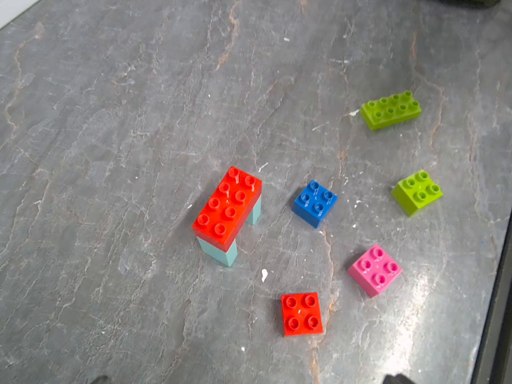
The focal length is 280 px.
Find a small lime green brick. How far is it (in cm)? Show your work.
Location: (416, 190)
Opposite edges: (407, 177), (425, 205)
Span in pixels = √((425 − 407)² + (205 − 177)²) = 33 px
Actual span ≈ 3.1 cm
Distance = focal length × actual span / span in pixels = 280 × 3.1 / 33 = 26.3 cm
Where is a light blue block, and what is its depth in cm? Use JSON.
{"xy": [224, 258], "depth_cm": 26.0}
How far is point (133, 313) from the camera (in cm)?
26.1
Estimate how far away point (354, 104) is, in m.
0.35
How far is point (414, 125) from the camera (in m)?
0.34
